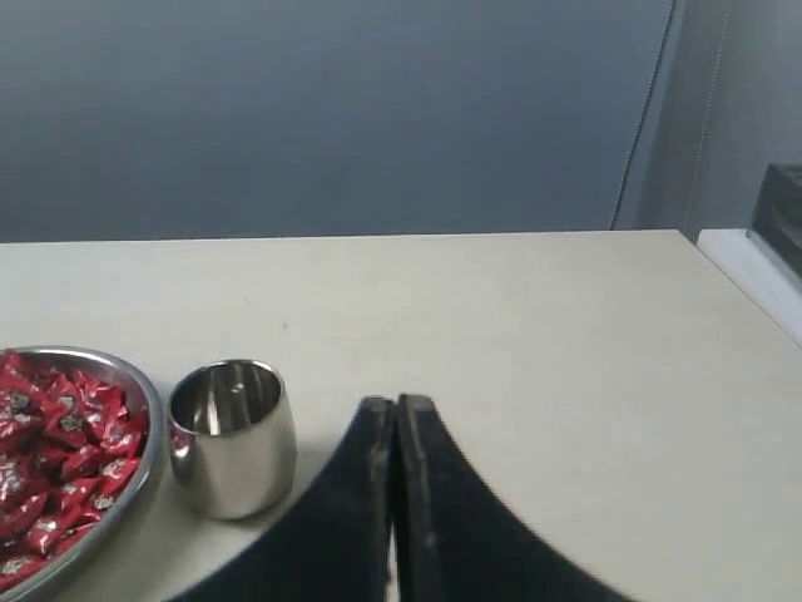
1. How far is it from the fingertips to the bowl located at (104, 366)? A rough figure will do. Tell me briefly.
I estimate 0.40 m.
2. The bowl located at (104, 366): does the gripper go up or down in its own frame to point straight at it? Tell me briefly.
Shift down.
